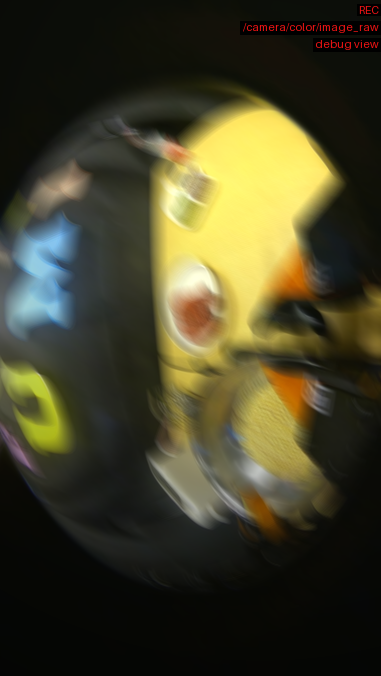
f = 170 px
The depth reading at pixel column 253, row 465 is 20.5 cm.
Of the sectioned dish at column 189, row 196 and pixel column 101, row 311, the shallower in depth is the sectioned dish at column 189, row 196.
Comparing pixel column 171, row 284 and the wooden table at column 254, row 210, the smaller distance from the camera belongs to the wooden table at column 254, row 210.
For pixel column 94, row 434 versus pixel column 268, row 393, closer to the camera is pixel column 268, row 393.
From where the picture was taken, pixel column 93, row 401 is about 41.9 cm away.
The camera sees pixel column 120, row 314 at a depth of 48.6 cm.
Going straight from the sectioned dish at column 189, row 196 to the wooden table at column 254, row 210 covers 21.4 cm.
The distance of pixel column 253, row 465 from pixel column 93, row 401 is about 52.2 cm.
